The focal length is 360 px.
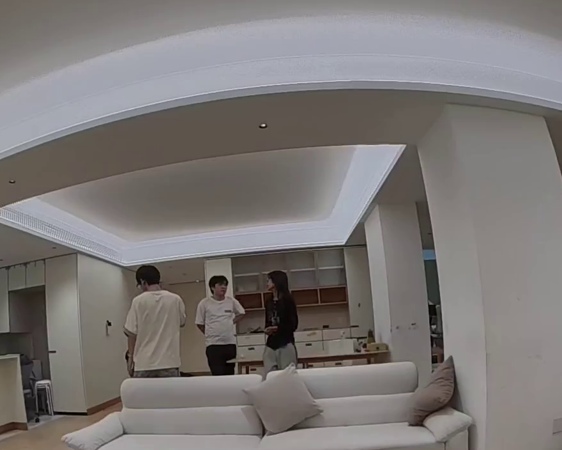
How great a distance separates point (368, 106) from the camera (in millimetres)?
2187

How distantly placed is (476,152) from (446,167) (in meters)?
0.24

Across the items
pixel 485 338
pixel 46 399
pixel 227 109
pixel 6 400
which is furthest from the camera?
pixel 46 399

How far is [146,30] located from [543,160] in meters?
2.54

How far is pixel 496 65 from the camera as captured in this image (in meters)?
2.10

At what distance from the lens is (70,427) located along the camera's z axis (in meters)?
3.53

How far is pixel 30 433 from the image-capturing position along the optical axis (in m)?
3.11

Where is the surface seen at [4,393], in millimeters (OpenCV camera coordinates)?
(-3376, 1812, 3193)

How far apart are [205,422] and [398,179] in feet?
8.97

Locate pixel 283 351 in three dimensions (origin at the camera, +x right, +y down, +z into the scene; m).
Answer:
(0.038, 1.303, 3.593)

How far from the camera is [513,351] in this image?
5.628ft

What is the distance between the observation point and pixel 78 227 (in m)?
4.49

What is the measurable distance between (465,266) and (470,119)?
0.94 meters

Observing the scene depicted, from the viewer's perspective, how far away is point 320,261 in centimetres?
613.9

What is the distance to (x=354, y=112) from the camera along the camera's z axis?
2.25 meters

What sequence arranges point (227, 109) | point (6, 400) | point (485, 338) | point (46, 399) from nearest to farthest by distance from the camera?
point (485, 338), point (227, 109), point (6, 400), point (46, 399)

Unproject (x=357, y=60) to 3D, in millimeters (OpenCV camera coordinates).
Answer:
(452, -1005, 2062)

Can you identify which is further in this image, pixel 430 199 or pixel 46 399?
pixel 46 399

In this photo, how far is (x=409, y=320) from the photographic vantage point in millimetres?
3762

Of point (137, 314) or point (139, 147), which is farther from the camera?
point (137, 314)

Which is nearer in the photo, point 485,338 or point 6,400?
point 485,338

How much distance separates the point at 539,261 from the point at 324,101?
158.1 centimetres

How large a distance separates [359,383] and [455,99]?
2044mm
